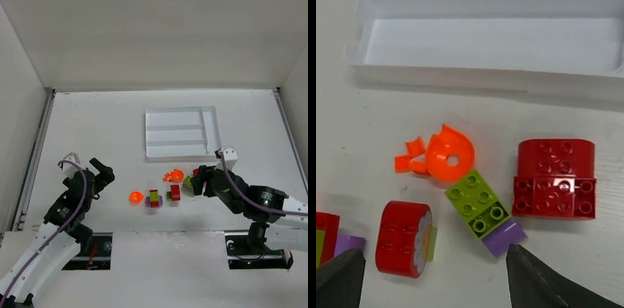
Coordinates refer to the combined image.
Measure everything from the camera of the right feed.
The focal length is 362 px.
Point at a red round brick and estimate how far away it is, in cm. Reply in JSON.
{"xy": [403, 239], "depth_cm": 29.0}
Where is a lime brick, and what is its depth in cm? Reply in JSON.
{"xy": [478, 203], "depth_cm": 27.6}
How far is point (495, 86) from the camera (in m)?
0.339
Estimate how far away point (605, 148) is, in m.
0.313
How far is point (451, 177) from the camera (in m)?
0.329
